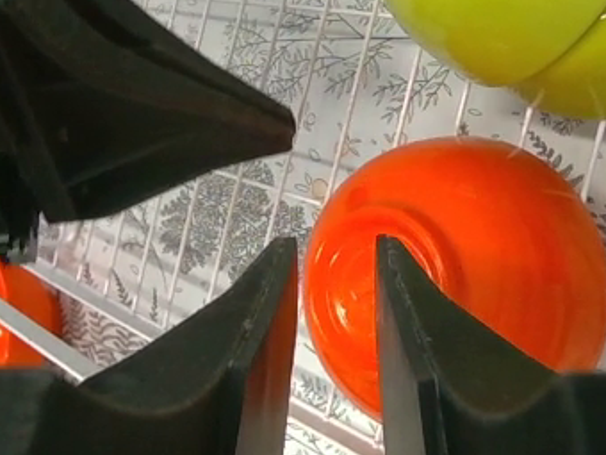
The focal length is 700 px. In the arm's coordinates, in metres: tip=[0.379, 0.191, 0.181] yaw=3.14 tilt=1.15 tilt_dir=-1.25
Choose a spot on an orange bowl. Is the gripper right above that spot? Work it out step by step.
Orange bowl: at (496, 227)
Where the gripper would land: (471, 262)
Offset right in the picture ≈ 0.005 m
Offset up in the picture ≈ 0.010 m
Picture right, in the arm's axes = (cos(yaw), sin(yaw)) = (cos(3.14), sin(3.14)) = (-1.000, 0.002)
Picture up, in the arm's axes = (-sin(yaw), cos(yaw)) = (-0.002, -1.000)
Move = offset right × picture right + offset up × picture up = 0.005 × (-1.000, 0.002) + 0.010 × (-0.002, -1.000) = (-0.005, -0.010) m
Target = tip + move = (0.379, 0.191) + (-0.005, -0.010) = (0.374, 0.181) m
Length of the move = √((-0.005)² + (-0.010)²) = 0.011 m
Lined up (within 0.02 m)? 0.011 < 0.02, so yes
